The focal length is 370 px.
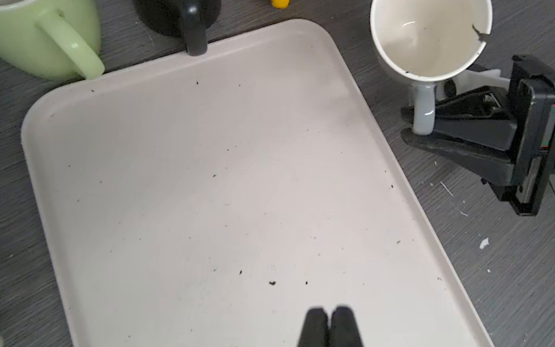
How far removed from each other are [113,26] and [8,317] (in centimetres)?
22.4

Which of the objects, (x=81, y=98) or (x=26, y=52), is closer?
(x=26, y=52)

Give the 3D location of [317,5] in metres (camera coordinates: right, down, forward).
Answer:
(0.045, -0.172, 0.377)

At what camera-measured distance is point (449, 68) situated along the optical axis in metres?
0.230

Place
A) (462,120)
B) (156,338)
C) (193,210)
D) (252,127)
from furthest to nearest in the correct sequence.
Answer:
(252,127) → (193,210) → (156,338) → (462,120)

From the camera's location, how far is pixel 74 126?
1.034 feet

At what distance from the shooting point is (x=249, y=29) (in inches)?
14.21

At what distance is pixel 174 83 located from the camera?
1.093ft

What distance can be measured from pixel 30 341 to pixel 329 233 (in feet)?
0.709

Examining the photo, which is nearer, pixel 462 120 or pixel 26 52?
pixel 462 120

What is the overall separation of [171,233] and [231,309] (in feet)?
0.233

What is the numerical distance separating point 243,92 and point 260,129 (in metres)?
0.037

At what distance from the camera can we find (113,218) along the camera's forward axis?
0.303 metres

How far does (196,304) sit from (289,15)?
0.266 metres

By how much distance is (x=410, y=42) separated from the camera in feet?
0.863

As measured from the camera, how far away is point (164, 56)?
344mm

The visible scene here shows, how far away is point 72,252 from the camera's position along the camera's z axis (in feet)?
0.969

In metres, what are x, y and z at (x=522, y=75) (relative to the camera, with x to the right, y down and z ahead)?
(0.175, -0.065, 0.233)

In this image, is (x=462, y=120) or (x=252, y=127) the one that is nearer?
(x=462, y=120)

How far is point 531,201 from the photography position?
25.4cm

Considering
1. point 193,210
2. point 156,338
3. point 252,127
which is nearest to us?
point 156,338

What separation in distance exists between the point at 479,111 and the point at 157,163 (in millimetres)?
260

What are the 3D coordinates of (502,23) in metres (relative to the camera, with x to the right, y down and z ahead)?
(0.280, -0.173, 0.402)
